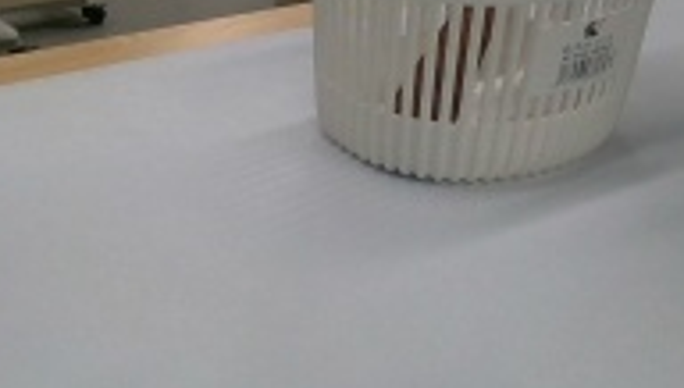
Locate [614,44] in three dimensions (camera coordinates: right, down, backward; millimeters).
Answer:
(109, -61, -325)

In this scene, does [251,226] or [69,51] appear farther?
[69,51]

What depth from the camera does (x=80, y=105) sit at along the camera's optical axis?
393 millimetres

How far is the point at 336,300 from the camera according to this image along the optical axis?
10.80 inches

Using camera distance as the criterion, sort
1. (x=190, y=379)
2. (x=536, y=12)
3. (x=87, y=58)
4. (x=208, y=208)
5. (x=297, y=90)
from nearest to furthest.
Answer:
(x=190, y=379), (x=536, y=12), (x=208, y=208), (x=297, y=90), (x=87, y=58)

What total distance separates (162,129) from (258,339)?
0.16 metres

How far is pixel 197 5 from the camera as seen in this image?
2.11 m

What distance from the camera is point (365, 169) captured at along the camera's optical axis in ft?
1.15

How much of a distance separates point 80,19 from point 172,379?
2018 mm

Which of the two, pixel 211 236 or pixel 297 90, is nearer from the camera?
pixel 211 236

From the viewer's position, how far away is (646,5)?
33.1cm

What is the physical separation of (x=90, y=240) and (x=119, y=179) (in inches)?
1.75

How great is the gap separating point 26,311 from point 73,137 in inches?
4.96

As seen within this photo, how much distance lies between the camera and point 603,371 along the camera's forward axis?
25.3cm

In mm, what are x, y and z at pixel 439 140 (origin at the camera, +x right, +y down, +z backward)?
(39, -23, -328)

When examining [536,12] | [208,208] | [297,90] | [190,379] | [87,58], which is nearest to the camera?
[190,379]

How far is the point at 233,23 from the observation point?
1.875 feet

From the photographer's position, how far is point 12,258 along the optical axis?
28.4cm

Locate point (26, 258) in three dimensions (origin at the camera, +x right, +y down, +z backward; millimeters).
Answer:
(-120, 25, -285)

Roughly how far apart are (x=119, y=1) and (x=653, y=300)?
1991 millimetres

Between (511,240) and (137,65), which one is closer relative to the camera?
(511,240)

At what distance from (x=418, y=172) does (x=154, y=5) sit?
6.217 feet

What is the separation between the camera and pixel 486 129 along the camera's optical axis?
32.3 centimetres
